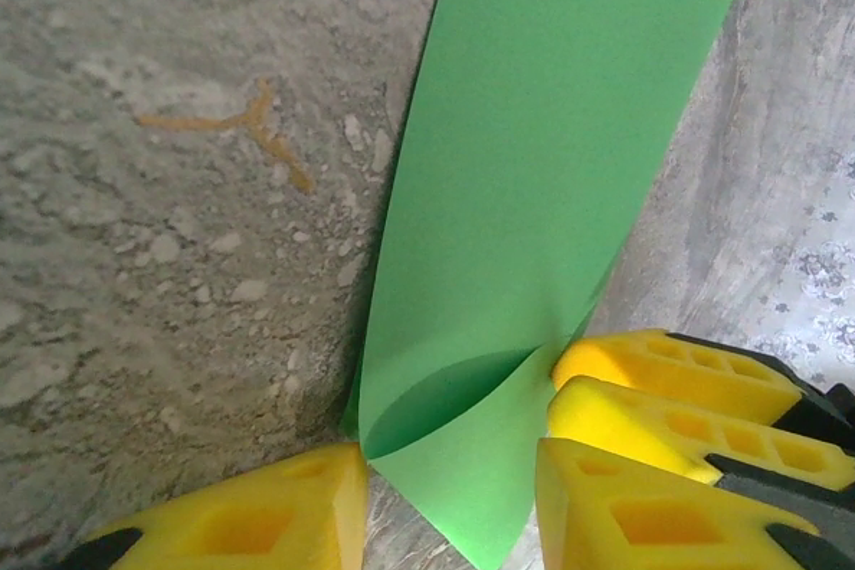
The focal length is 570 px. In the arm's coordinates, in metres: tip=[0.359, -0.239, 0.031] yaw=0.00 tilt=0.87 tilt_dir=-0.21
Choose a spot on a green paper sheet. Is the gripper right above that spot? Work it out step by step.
Green paper sheet: pixel (575, 26)
Where the gripper would land: (387, 425)
Gap right in the image ≈ 0.048 m
Gap up in the image ≈ 0.059 m
Image right, in the arm's axes = (cos(yaw), sin(yaw)) = (cos(0.00), sin(0.00)) = (1.000, 0.000)
Image up, in the arm's axes = (-sin(yaw), cos(yaw)) = (0.000, 1.000)
Move = gap right × image right + gap up × image up = 0.048 × (1.000, 0.000) + 0.059 × (0.000, 1.000) = (0.048, 0.059) m
Goal = tip + move = (0.359, -0.239) + (0.048, 0.059) = (0.407, -0.180) m
Length of the move = √(0.048² + 0.059²) = 0.076 m
Lined up (within 0.02 m)? 0.076 ≥ 0.02, so no
